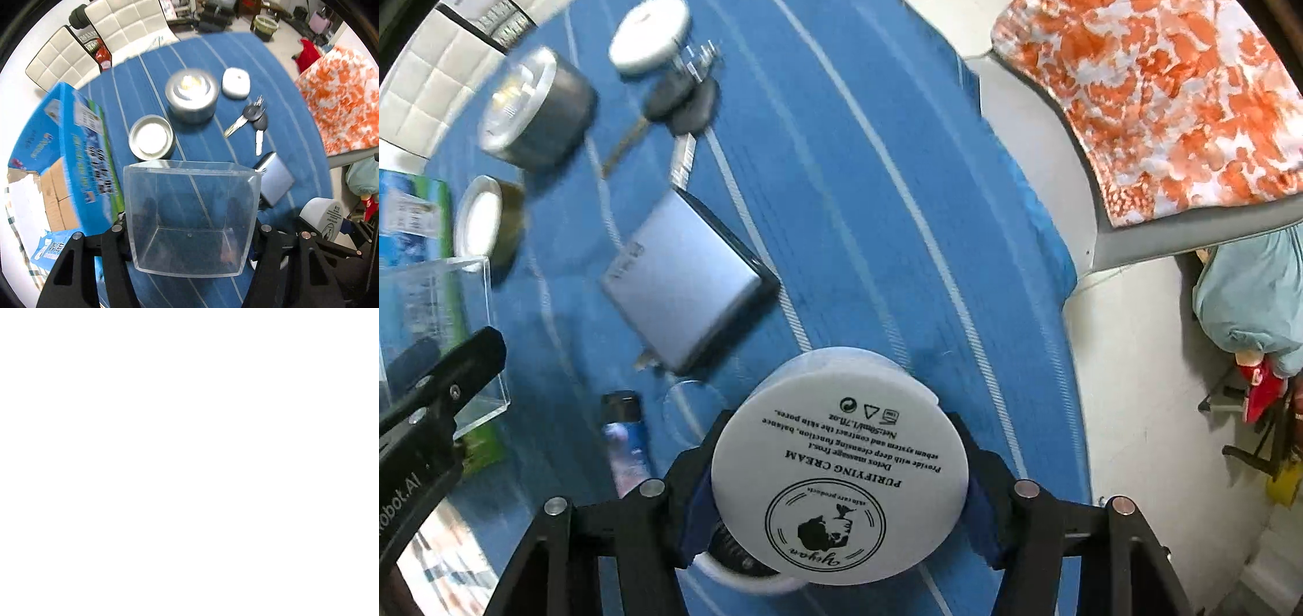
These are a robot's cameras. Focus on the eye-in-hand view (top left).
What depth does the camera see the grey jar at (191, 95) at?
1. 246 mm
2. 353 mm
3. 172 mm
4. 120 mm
3
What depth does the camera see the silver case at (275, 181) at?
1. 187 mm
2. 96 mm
1
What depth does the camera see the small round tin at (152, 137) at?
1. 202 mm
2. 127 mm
1
